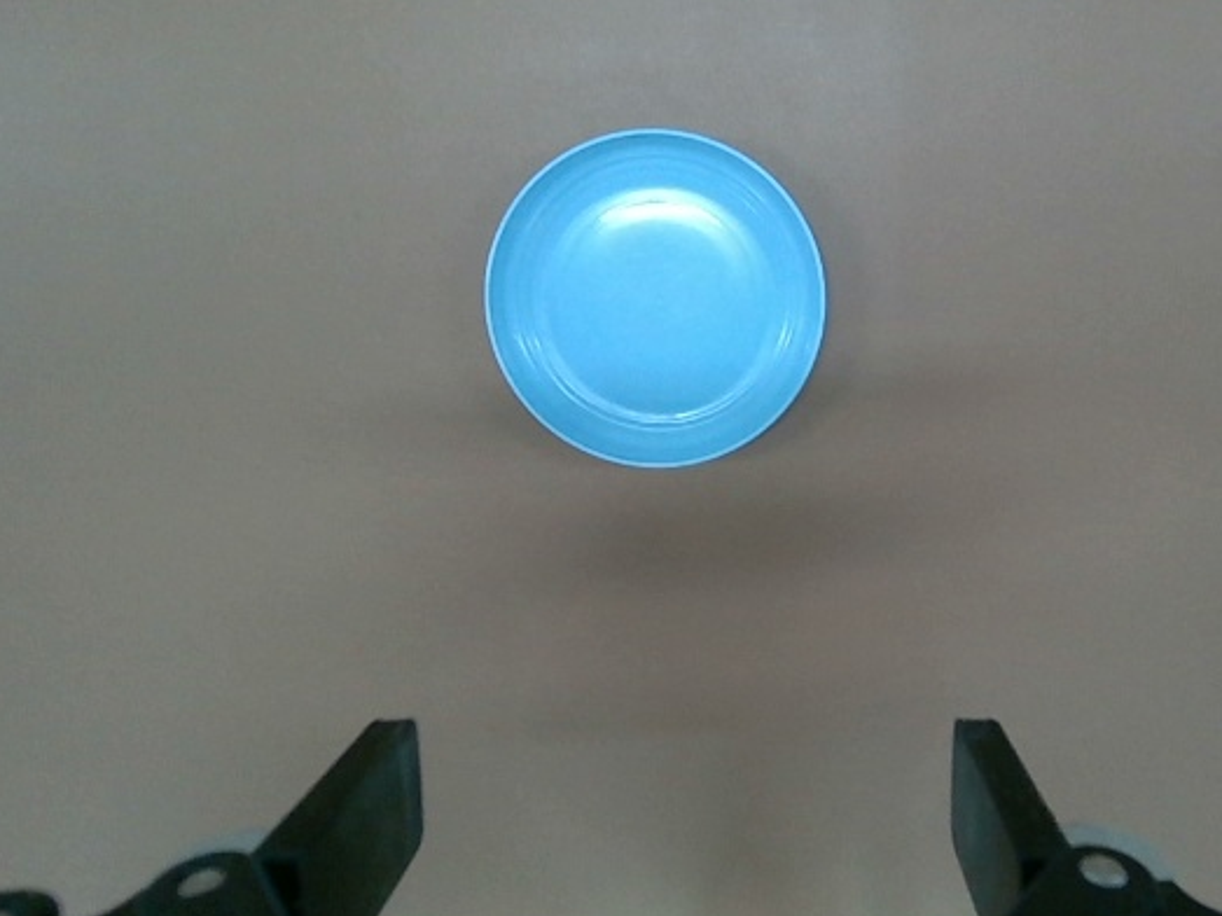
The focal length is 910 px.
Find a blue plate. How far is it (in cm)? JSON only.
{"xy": [653, 281], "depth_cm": 54.3}
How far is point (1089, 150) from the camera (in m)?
0.539
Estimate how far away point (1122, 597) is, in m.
0.598
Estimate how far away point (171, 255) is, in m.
0.540
